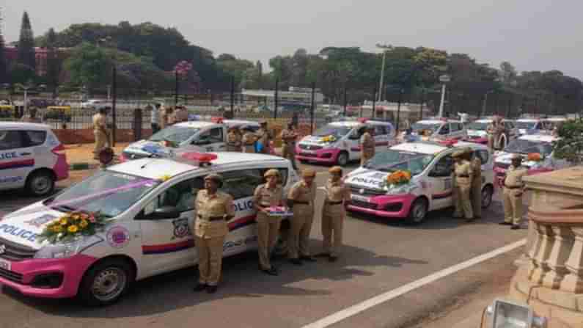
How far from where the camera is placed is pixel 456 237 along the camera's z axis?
36.6 ft

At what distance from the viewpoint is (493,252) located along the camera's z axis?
403 inches

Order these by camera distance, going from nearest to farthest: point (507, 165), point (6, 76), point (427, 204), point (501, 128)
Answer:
point (427, 204) → point (507, 165) → point (501, 128) → point (6, 76)

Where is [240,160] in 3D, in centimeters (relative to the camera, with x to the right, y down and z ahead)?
(-74, -5, 862)

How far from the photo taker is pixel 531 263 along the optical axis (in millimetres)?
6250

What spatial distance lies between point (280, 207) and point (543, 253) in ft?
11.6

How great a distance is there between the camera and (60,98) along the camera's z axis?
3628cm

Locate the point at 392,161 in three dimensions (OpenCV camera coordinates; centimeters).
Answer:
(222, -6, 1286)

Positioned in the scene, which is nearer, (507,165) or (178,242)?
(178,242)

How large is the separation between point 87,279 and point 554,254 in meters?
4.94

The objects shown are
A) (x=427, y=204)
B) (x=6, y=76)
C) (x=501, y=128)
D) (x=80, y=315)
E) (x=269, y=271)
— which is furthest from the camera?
(x=6, y=76)

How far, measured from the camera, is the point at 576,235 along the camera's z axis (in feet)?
18.4

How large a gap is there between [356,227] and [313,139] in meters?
9.25

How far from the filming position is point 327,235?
9273 millimetres

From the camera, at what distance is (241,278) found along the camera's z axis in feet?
26.3

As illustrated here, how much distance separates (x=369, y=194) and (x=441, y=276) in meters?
3.33

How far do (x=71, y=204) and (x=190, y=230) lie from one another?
1506 mm

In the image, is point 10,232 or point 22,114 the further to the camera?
point 22,114

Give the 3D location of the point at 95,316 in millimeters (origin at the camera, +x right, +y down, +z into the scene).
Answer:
(-2157, 1680, 6453)

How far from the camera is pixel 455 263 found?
940 centimetres

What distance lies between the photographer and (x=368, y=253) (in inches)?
380

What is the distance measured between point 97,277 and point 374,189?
21.2 ft

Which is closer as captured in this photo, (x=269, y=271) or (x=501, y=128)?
(x=269, y=271)
